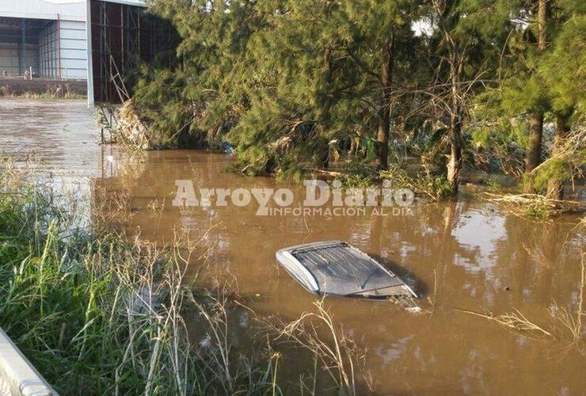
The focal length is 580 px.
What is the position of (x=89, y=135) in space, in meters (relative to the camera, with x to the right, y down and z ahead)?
(-5.91, -1.82, 16.92)

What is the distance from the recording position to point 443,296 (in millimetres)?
5719

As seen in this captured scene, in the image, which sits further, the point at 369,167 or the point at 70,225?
the point at 369,167

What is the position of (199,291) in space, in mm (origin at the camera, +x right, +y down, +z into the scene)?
(-871, 864, 5422)

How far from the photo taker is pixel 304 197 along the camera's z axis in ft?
32.9

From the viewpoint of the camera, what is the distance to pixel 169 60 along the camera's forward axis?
14.9m

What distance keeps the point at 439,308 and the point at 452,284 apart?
0.74m

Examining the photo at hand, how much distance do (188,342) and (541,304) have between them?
3691mm

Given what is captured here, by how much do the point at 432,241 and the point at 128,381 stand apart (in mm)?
5230

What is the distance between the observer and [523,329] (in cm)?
498

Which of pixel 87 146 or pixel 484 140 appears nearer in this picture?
pixel 484 140

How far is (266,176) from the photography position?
1177 cm

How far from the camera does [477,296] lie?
5754 mm

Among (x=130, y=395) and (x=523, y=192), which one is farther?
(x=523, y=192)

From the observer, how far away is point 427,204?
32.1 feet

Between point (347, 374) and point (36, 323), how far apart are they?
212 centimetres

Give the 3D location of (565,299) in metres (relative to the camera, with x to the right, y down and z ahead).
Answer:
(2.68, 1.00, 5.74)

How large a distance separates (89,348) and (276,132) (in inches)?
290

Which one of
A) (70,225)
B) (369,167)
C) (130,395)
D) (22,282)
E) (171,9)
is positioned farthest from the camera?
(171,9)

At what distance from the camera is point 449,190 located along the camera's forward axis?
10062 millimetres

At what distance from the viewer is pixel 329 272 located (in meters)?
5.75

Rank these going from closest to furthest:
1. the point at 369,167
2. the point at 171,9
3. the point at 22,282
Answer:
the point at 22,282, the point at 369,167, the point at 171,9

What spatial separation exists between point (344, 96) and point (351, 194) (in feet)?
5.57
